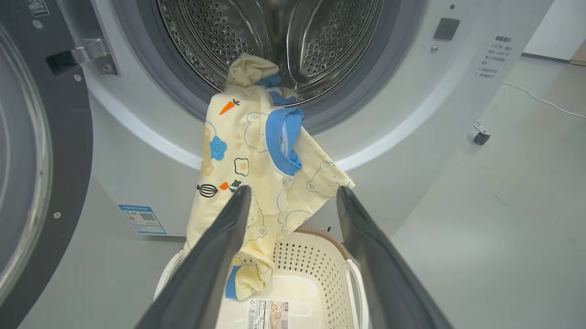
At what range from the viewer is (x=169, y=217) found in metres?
0.47

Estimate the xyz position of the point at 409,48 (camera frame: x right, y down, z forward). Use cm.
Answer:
(14.0, -13.0, 26.4)

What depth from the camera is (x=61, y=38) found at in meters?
0.21

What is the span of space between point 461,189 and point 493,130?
1.732 feet

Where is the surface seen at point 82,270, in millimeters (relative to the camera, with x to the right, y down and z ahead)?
(-456, 247, 469)

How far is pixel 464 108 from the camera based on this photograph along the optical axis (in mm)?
296

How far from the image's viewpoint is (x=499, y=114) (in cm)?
113.0

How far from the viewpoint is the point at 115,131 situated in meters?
0.31

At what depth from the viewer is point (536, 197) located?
0.72 m

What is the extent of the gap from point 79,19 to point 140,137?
0.499ft

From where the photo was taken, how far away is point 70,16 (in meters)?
0.22

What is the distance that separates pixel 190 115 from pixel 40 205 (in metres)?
0.19

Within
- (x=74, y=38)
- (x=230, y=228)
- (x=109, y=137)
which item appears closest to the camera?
(x=230, y=228)

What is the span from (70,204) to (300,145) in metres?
0.30

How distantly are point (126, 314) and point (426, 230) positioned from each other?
2.338 feet

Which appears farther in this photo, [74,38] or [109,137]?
[109,137]

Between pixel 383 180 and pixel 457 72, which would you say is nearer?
pixel 457 72

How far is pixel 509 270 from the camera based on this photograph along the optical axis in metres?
0.53

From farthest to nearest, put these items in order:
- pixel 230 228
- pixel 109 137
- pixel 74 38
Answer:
pixel 109 137 → pixel 74 38 → pixel 230 228

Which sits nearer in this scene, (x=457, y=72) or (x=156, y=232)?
(x=457, y=72)

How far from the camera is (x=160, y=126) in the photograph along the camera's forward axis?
33.1 centimetres

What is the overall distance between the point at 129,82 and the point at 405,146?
39.2cm

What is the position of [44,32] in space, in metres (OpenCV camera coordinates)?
(-0.228, -0.116, 0.192)
